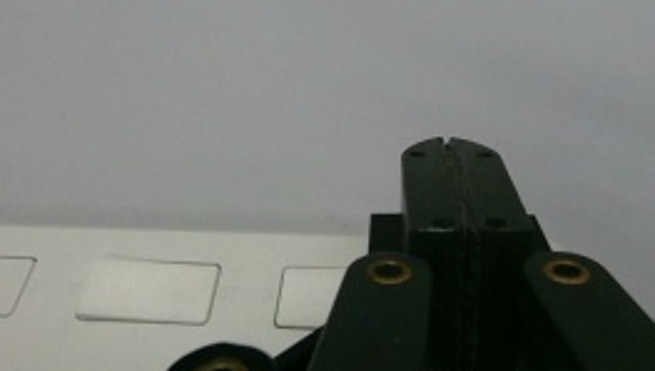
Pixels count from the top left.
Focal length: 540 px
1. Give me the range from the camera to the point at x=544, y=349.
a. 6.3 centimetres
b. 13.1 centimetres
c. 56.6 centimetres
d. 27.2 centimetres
a.
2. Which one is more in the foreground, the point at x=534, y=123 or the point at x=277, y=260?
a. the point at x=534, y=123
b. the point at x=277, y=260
b.
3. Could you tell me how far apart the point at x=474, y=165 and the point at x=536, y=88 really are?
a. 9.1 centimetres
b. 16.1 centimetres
a.
